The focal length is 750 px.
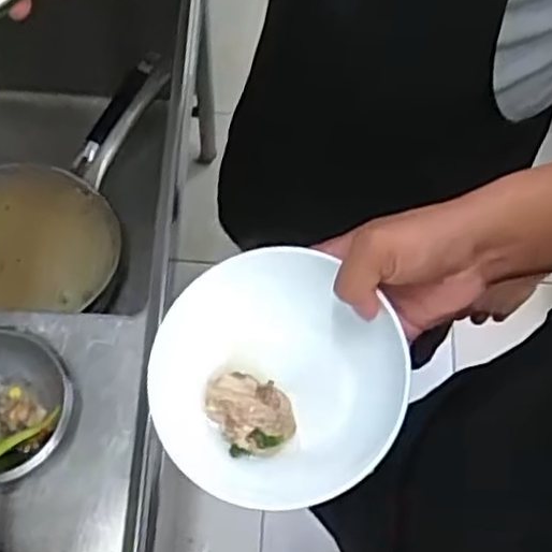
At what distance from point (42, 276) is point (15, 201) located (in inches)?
4.45

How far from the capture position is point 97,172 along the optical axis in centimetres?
110.5

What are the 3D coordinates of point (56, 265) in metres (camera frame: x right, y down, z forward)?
(-0.302, -0.014, 1.026)

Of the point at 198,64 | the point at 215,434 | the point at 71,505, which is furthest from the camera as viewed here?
the point at 198,64

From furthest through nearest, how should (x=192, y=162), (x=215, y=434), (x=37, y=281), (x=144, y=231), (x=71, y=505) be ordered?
(x=192, y=162)
(x=144, y=231)
(x=37, y=281)
(x=71, y=505)
(x=215, y=434)

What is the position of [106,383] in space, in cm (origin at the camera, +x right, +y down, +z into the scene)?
(-17.8, 11.3, 77.7)

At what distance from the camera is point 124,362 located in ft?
2.561

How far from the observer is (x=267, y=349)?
0.526 meters

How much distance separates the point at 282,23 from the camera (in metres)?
0.829

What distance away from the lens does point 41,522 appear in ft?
2.338

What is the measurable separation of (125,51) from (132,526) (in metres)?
0.726

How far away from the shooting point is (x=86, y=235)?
40.94 inches

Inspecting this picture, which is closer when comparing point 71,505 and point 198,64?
point 71,505

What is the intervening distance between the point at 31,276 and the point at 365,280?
2.209 feet

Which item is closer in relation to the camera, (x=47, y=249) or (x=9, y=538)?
(x=9, y=538)

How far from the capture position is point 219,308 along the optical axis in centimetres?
51.6

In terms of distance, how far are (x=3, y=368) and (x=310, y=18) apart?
1.597 ft

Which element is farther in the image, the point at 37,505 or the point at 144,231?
the point at 144,231

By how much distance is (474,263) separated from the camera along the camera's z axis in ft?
1.585

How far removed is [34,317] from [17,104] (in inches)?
22.54

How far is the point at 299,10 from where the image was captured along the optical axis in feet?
2.672

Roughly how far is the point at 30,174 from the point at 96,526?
0.541 metres

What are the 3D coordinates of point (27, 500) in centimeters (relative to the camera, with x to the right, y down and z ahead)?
(-24.9, 22.5, 73.1)
